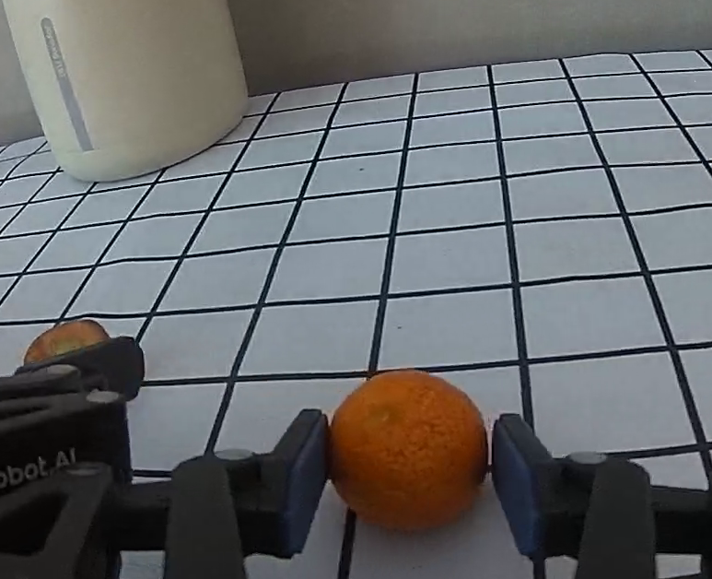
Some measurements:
Operator: Find the depth of the spot at <564, 80>. Report lengths in centimetres. Leave out the unit.
Robot: 38.2
Operator: How much farther from the viewer is the spot at <54, 100> than the spot at <636, 568> (centimetres)? Leave out the unit.
Robot: 29.1
Operator: I'm wondering how far the spot at <54, 100> is from the spot at <336, 571>. Report lengths in centimetres. Leave out the unit.
Robot: 31.2
Operator: From the camera, how far is the spot at <336, 571> (centimetres)? Leave out the unit.
Robot: 16.0
